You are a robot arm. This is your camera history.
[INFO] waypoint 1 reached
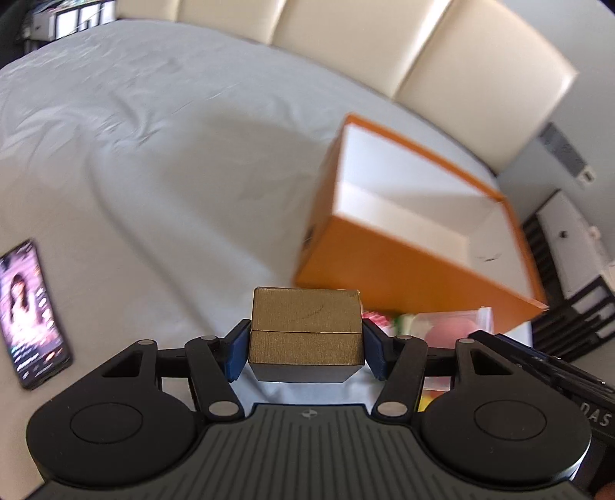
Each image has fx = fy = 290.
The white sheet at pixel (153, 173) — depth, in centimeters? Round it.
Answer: 32
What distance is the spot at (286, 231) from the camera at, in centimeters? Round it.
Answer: 34
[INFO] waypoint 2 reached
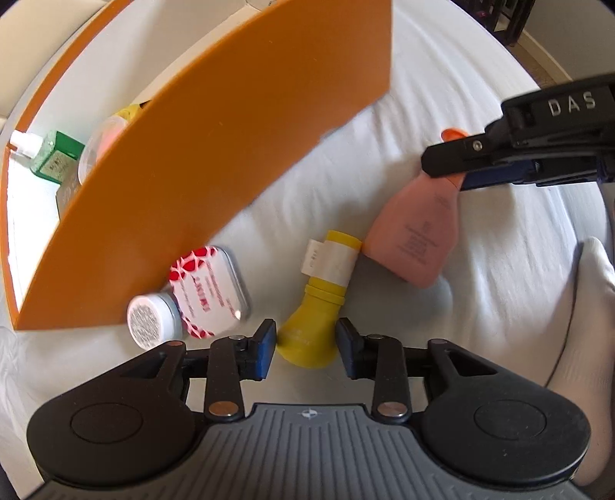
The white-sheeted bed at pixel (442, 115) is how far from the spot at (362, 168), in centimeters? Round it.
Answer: 8
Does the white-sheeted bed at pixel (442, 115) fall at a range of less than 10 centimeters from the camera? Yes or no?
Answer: no
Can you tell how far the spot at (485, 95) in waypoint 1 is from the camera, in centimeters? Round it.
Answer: 66
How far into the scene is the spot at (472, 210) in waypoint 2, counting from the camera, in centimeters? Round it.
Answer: 17
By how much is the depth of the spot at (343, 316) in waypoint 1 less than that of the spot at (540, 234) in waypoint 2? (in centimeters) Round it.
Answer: 3
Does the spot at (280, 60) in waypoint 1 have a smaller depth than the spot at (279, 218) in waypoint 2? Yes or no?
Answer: no
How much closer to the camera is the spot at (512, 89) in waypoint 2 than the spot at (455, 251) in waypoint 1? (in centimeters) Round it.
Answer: 26
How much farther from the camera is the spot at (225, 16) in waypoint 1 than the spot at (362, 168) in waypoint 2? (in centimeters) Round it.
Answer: 54
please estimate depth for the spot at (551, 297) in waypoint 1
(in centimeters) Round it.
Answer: 94
